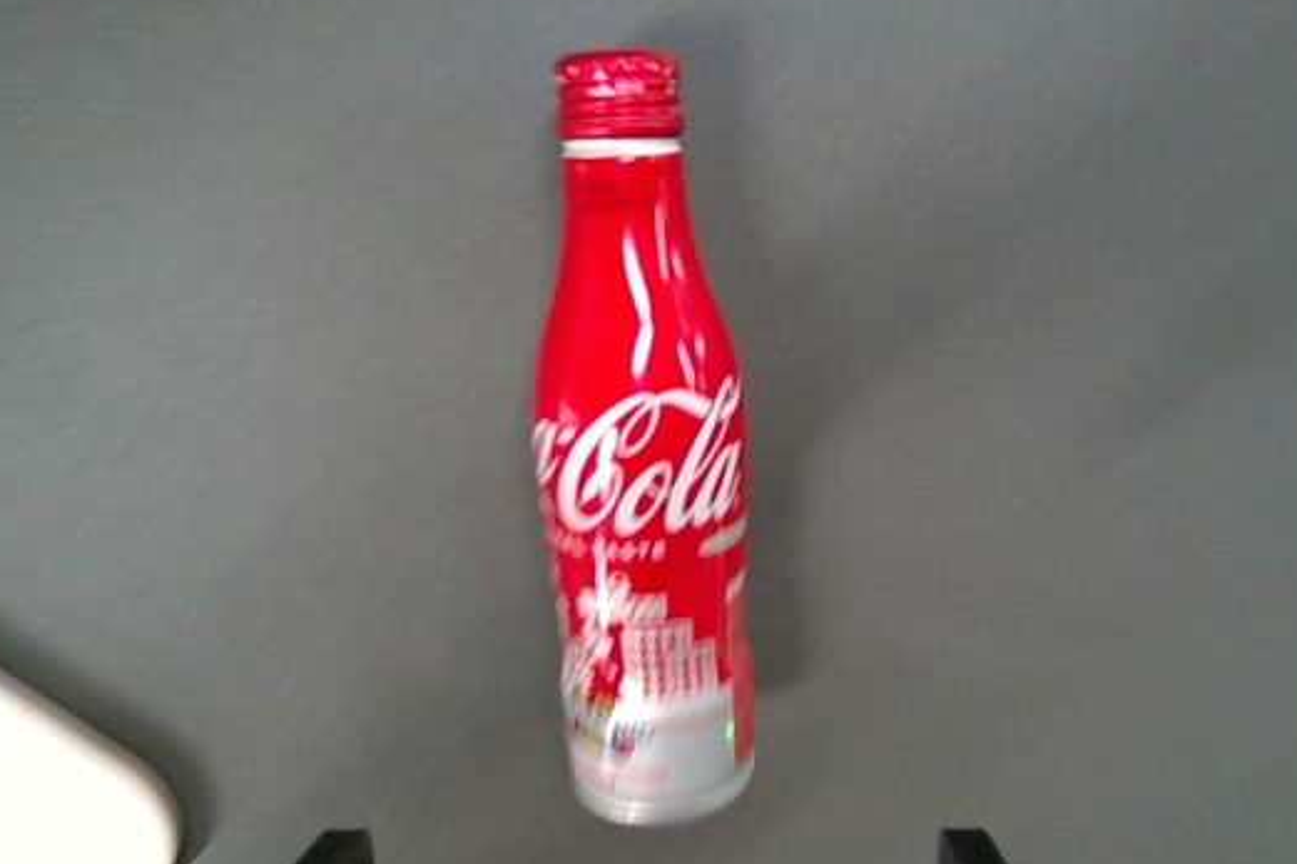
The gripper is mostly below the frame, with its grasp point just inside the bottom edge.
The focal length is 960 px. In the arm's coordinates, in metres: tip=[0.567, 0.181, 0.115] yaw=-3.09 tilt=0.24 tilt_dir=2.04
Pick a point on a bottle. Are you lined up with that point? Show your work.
Bottle: at (636, 387)
Spot straight below the gripper: (634, 662)
Error right in the image ≈ 0.003 m
Error up in the image ≈ 0.062 m
Image right, in the arm's axes = (cos(yaw), sin(yaw)) = (cos(-3.09), sin(-3.09)) = (-0.999, -0.052)
Image up, in the arm's axes = (-sin(yaw), cos(yaw)) = (0.052, -0.999)
Move = error right × image right + error up × image up = 0.003 × (-0.999, -0.052) + 0.062 × (0.052, -0.999) = (0.000, -0.062) m
Target = tip + move = (0.567, 0.181) + (0.000, -0.062) = (0.567, 0.119) m
Distance to move = √(0.000² + (-0.062)²) = 0.062 m
Lined up (within 0.02 m)? 0.062 ≥ 0.02, so no
